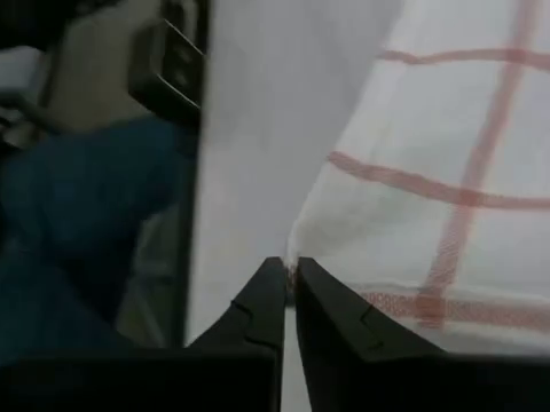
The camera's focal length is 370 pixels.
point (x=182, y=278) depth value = 21.4 centimeters
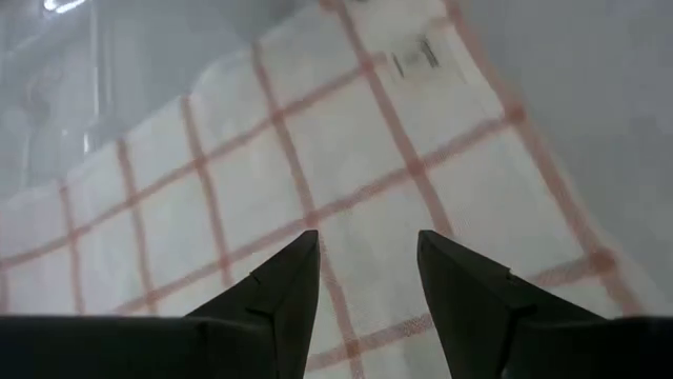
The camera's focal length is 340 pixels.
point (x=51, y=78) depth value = 31.2 centimeters
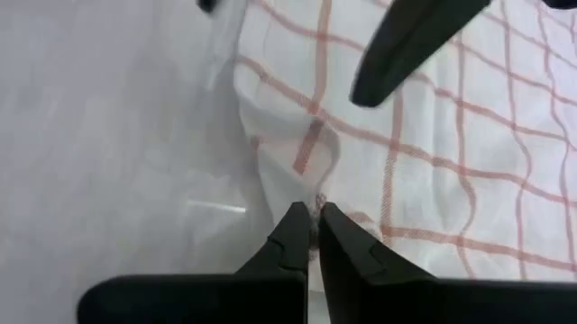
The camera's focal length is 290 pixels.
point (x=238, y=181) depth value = 14.5 centimeters
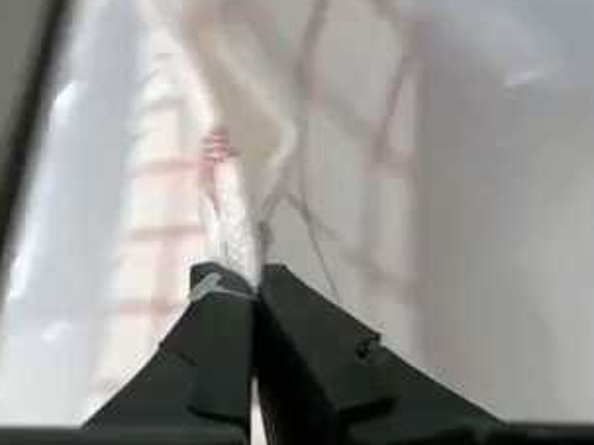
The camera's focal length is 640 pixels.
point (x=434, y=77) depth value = 42.0 centimeters
